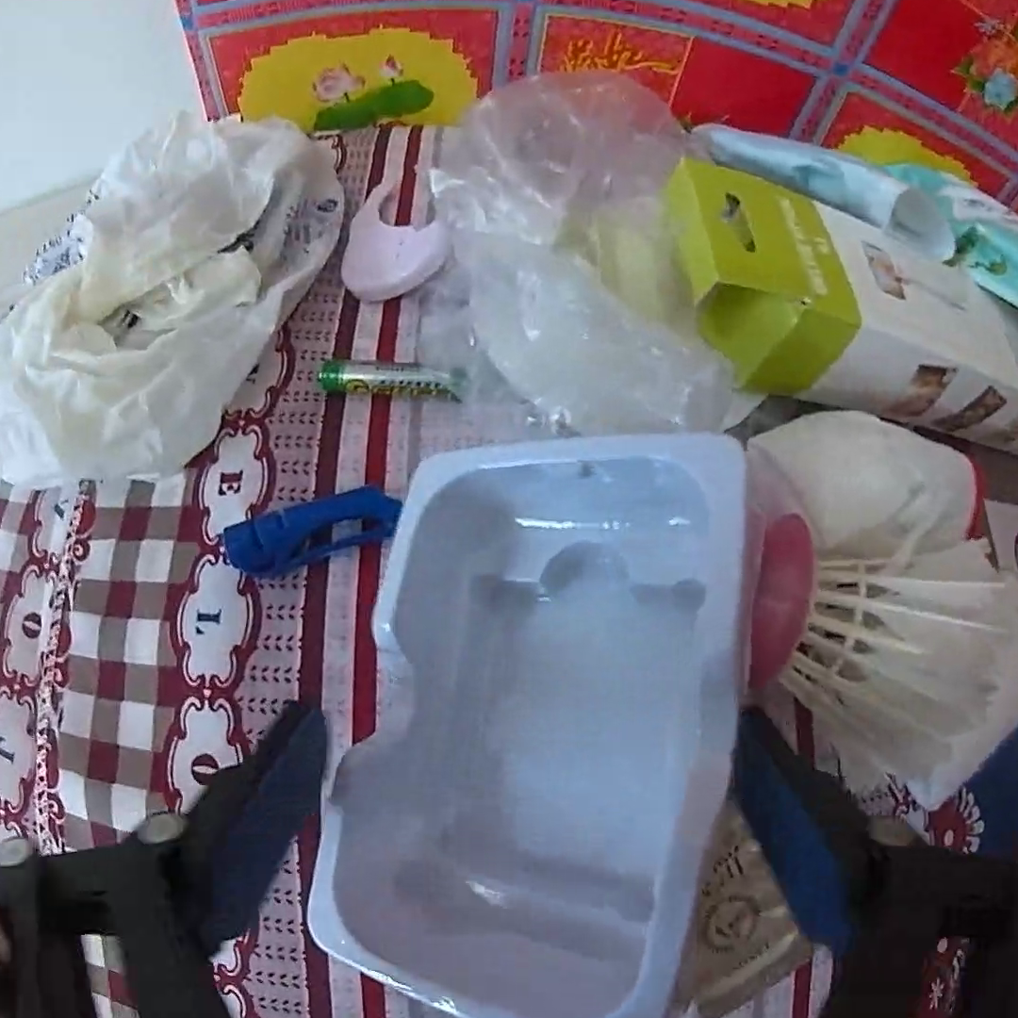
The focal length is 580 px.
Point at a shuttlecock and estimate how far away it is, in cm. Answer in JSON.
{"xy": [904, 637], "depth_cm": 10.7}
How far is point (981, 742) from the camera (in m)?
0.101
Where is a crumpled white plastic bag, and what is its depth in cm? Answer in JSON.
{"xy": [140, 307], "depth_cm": 14.2}
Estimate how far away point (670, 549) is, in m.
0.115
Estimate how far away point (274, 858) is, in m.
0.083
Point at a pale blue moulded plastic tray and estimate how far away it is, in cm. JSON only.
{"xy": [546, 722], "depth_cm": 12.6}
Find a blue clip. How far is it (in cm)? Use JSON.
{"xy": [315, 533], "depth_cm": 14.8}
